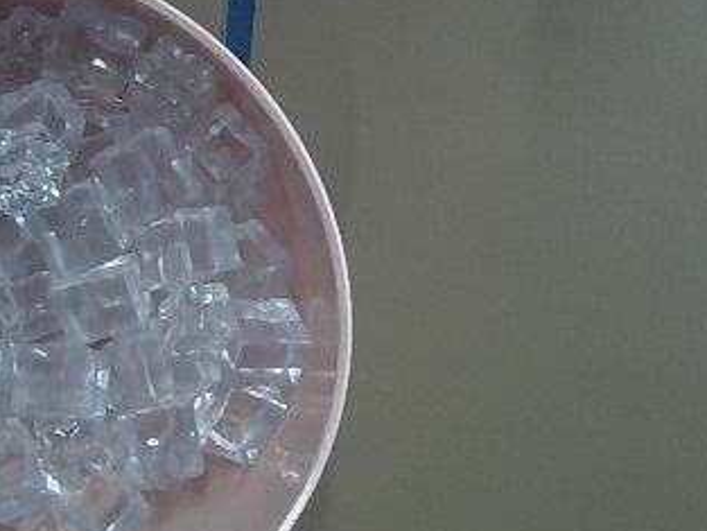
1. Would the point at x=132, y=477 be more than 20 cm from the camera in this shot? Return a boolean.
True
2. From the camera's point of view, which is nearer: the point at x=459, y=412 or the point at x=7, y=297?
The point at x=7, y=297.
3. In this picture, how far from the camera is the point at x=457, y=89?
Approximately 36.5 cm.
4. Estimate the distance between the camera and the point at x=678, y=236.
Approximately 37.7 cm.
